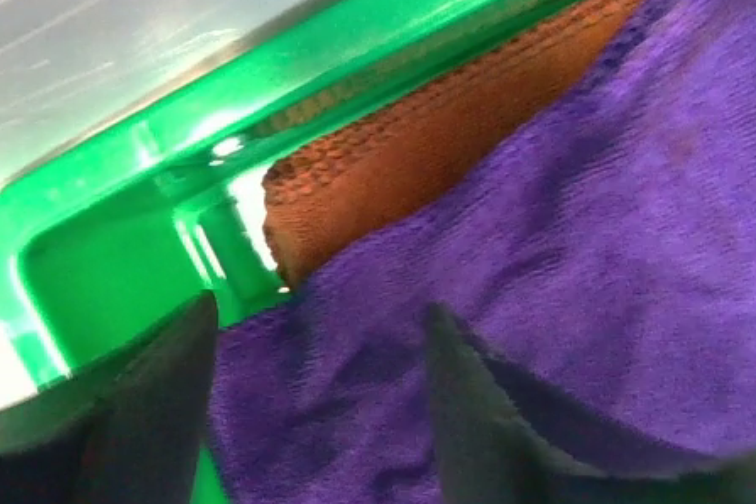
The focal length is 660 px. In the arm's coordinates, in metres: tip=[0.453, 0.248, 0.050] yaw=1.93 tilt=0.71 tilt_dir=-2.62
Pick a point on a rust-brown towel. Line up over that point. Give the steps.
Rust-brown towel: at (366, 176)
Going straight down, the gripper lands at: (327, 302)
Gap right in the image ≈ 0.008 m
Gap up in the image ≈ 0.030 m
Image right, in the arm's axes = (cos(yaw), sin(yaw)) = (cos(1.93), sin(1.93)) = (-0.352, 0.936)
Image up, in the arm's axes = (-sin(yaw), cos(yaw)) = (-0.936, -0.352)
Move = gap right · image right + gap up · image up = 0.008 · (-0.352, 0.936) + 0.030 · (-0.936, -0.352) = (-0.031, -0.003) m
Goal = tip + move = (0.453, 0.248) + (-0.031, -0.003) = (0.422, 0.245) m
Length of the move = √((-0.031)² + (-0.003)²) = 0.031 m
Lined up to begin with (within 0.02 m)? 0.031 ≥ 0.02, so no
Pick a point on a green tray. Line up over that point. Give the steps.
Green tray: at (136, 188)
Going straight down, the gripper lands at: (327, 302)
Gap right in the image ≈ -0.032 m
Gap up in the image ≈ 0.030 m
Image right, in the arm's axes = (cos(yaw), sin(yaw)) = (cos(1.93), sin(1.93)) = (-0.352, 0.936)
Image up, in the arm's axes = (-sin(yaw), cos(yaw)) = (-0.936, -0.352)
Move = gap right · image right + gap up · image up = -0.032 · (-0.352, 0.936) + 0.030 · (-0.936, -0.352) = (-0.017, -0.041) m
Goal = tip + move = (0.453, 0.248) + (-0.017, -0.041) = (0.436, 0.207) m
Length of the move = √((-0.017)² + (-0.041)²) = 0.044 m
Lined up to begin with (within 0.02 m)? 0.044 ≥ 0.02, so no
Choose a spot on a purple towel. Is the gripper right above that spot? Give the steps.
Purple towel: at (670, 247)
Going straight down, the gripper lands at: (327, 302)
Gap right in the image ≈ 0.077 m
Gap up in the image ≈ 0.016 m
Image right, in the arm's axes = (cos(yaw), sin(yaw)) = (cos(1.93), sin(1.93)) = (-0.352, 0.936)
Image up, in the arm's axes = (-sin(yaw), cos(yaw)) = (-0.936, -0.352)
Move = gap right · image right + gap up · image up = 0.077 · (-0.352, 0.936) + 0.016 · (-0.936, -0.352) = (-0.042, 0.066) m
Goal = tip + move = (0.453, 0.248) + (-0.042, 0.066) = (0.411, 0.314) m
Length of the move = √((-0.042)² + 0.066²) = 0.078 m
Lined up (within 0.02 m)? 0.078 ≥ 0.02, so no
